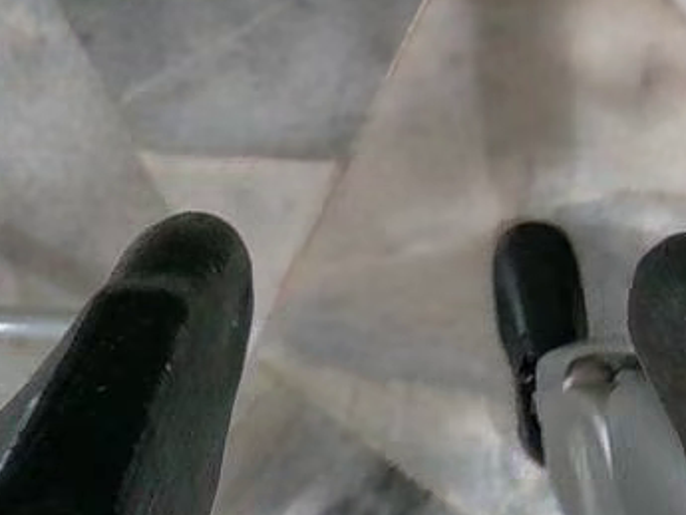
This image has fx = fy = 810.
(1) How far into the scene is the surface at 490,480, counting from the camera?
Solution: Approximately 66.5 cm.
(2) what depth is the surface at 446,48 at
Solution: Approximately 65.0 cm.
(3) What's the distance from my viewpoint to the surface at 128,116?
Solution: Approximately 69.5 cm.
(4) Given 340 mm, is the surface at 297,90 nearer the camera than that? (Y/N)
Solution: N.
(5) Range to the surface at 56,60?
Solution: Approximately 70.2 cm.
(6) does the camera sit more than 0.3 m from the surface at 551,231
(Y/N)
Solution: Y.
